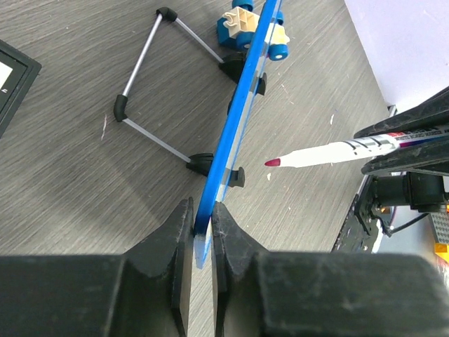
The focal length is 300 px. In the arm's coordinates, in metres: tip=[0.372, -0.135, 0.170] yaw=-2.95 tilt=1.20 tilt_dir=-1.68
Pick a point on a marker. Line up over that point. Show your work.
Marker: pixel (375, 145)
Where the gripper would land: (95, 221)
Error right in the image ≈ 0.063 m
Error up in the image ≈ 0.029 m
Image right, in the arm's axes = (cos(yaw), sin(yaw)) = (cos(-2.95), sin(-2.95)) = (-0.982, -0.190)
Image up, in the arm's axes = (-sin(yaw), cos(yaw)) = (0.190, -0.982)
Move = error right * image right + error up * image up = 0.063 * (-0.982, -0.190) + 0.029 * (0.190, -0.982) = (-0.056, -0.040) m
Goal = tip + move = (0.372, -0.135) + (-0.056, -0.040) = (0.316, -0.175) m
Distance to move = sqrt((-0.056)^2 + (-0.040)^2) = 0.069 m
Lined up to begin with (within 0.02 m)? 0.069 >= 0.02, so no
